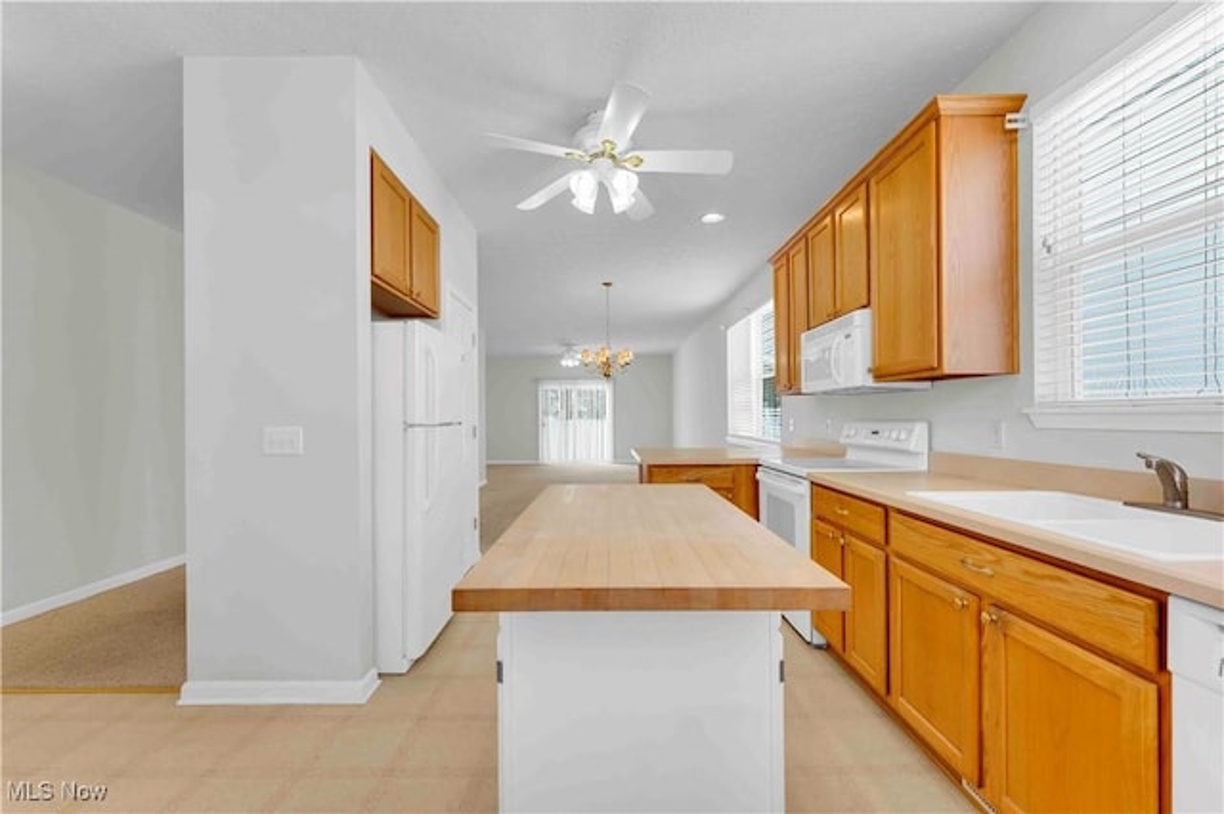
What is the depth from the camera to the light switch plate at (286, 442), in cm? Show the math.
Edges: (262, 440), (304, 440)
Actual size parallel to the image plane ≈ 17.4 cm
Size in pixels = 304 - 262 = 42 px
Focal length ≈ 550 px
Distance = focal length · actual size / size in pixels = 550 · 17.4 / 42 = 227.9 cm
